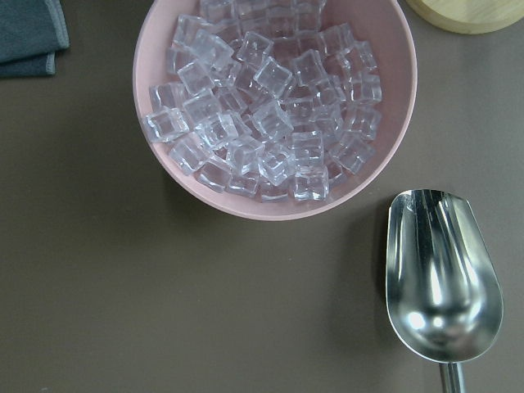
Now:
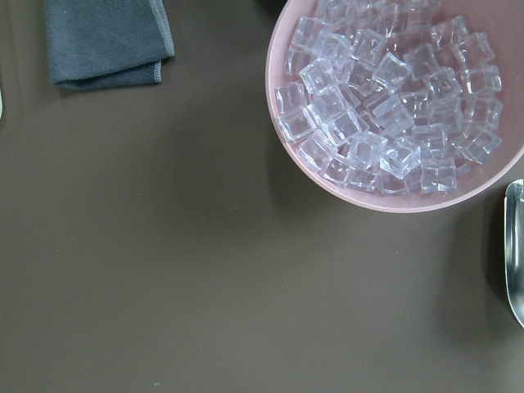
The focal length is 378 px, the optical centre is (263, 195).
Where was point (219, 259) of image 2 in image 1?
[110, 260]
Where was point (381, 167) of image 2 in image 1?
[261, 173]
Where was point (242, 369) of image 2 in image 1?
[133, 374]
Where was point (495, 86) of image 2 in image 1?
[375, 96]
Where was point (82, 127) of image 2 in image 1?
out of view
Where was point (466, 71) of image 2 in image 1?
[349, 80]
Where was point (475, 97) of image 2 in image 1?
[356, 106]
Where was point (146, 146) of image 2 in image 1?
[38, 141]
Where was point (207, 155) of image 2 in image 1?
[101, 152]
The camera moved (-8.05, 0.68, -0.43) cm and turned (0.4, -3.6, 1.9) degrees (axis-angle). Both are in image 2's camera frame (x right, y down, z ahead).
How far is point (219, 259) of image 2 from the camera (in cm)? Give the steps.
Match in image 1: (110, 260)
Lens distortion: small
Without the rotation = (110, 260) rotated by (-0.4, 3.6, -1.9) degrees = (139, 266)
Parallax in x = 139 - 219 = -80 px
Pixels from centre = 139 - 263 = -124 px
Depth = (focal length * move right - pixels from centre * move ahead) / parallax = (378 * (-8.05) - (-124) * (-0.43)) / (-80) = (-3042.9 - 53.32) / (-80) = -3096.22 / (-80) = 38.7 cm
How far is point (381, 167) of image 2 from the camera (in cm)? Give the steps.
Match in image 1: (261, 173)
Lens distortion: small
Without the rotation = (261, 173) rotated by (-0.4, 3.6, -1.9) degrees = (284, 175)
Parallax in x = 284 - 381 = -97 px
Pixels from centre = 284 - 263 = 21 px
Depth = (focal length * move right - pixels from centre * move ahead) / parallax = (378 * (-8.05) - 21 * (-0.43)) / (-97) = (-3042.9 - (-9.03)) / (-97) = -3033.87 / (-97) = 31.3 cm
